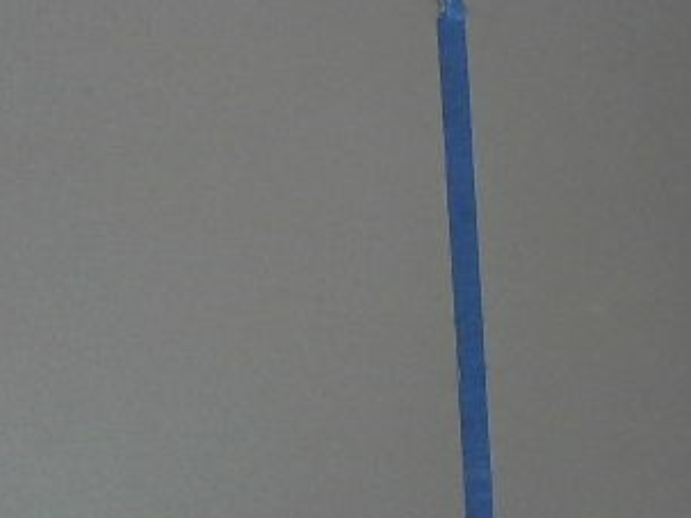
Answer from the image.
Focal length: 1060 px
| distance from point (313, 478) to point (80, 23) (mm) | 178 |
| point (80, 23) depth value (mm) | 367 |
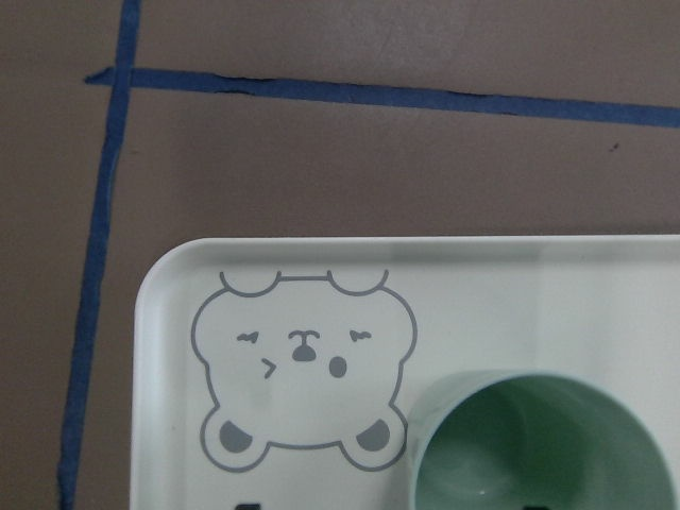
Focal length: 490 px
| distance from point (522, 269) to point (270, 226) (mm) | 119 |
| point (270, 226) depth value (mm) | 232 |
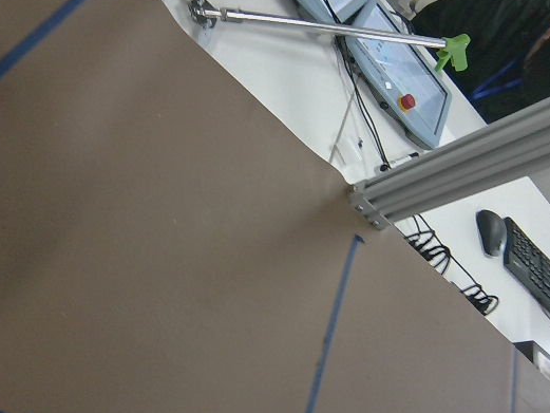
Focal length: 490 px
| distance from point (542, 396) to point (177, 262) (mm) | 700 |
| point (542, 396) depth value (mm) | 806 |
